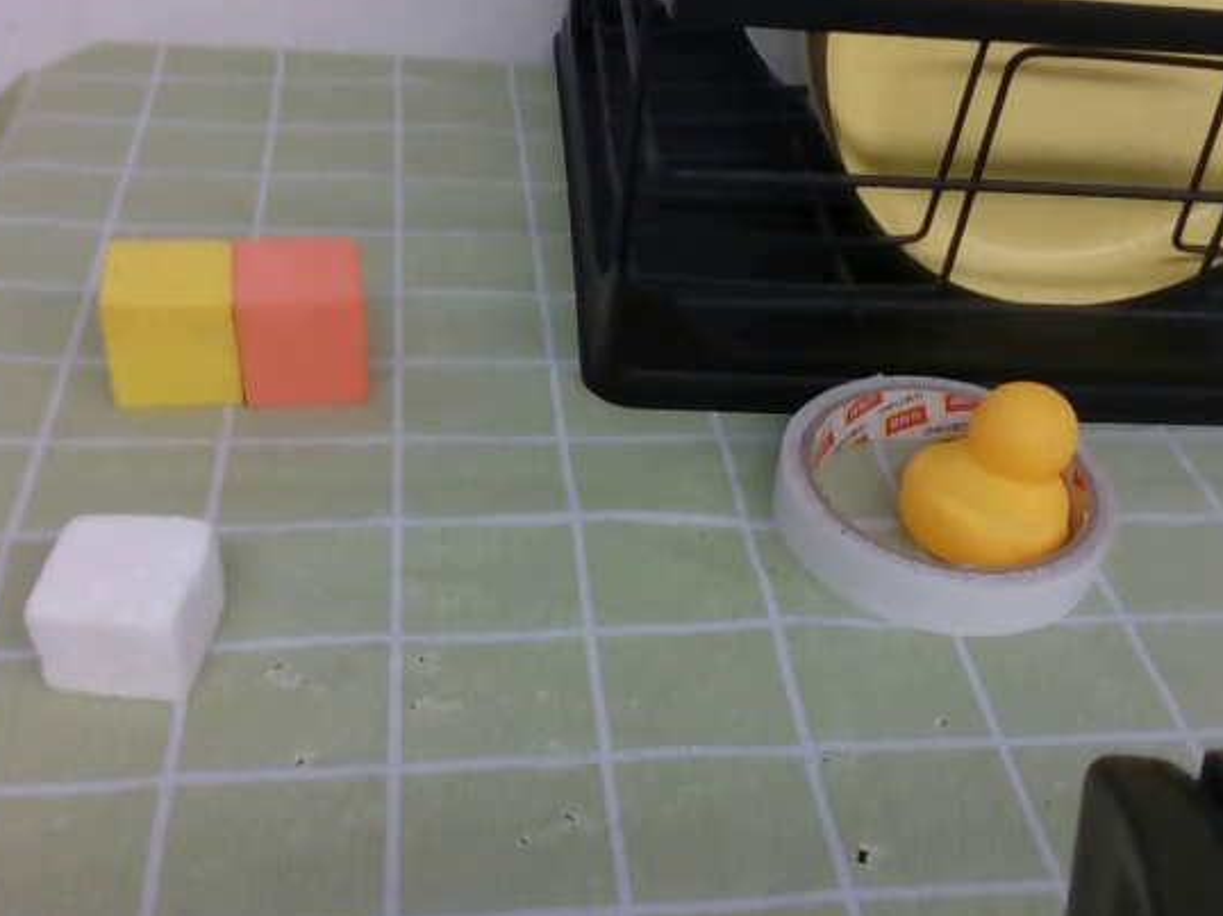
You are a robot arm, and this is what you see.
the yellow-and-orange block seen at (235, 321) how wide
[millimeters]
My estimate is 49 mm.
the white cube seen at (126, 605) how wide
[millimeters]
My estimate is 45 mm.
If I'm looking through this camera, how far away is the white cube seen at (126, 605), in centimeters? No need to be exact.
32 cm, roughly.
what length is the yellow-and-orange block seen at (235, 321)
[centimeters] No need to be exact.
I make the yellow-and-orange block seen at (235, 321) about 7 cm.
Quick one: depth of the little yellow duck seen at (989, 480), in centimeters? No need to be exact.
Looks like 39 cm.
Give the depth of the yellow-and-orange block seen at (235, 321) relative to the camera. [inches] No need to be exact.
Roughly 16 in.
